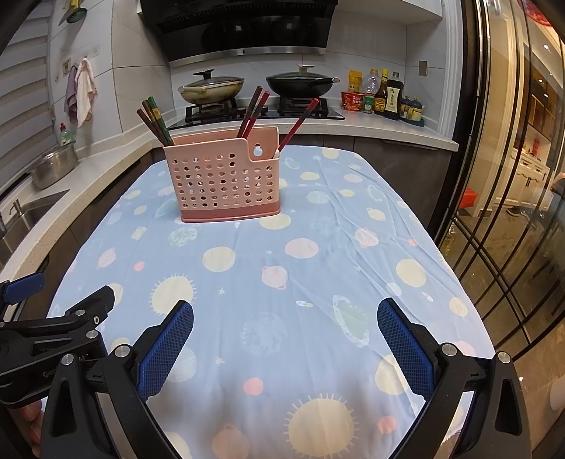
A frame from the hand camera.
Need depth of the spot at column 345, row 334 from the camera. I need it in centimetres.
~22.6 cm

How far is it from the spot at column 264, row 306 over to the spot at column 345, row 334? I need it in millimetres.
~99 mm

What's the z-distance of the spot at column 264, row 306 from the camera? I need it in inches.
~10.2 in

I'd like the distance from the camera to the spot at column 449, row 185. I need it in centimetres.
~89.9 cm

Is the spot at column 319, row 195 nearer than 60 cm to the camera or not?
yep

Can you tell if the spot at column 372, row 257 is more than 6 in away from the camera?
yep

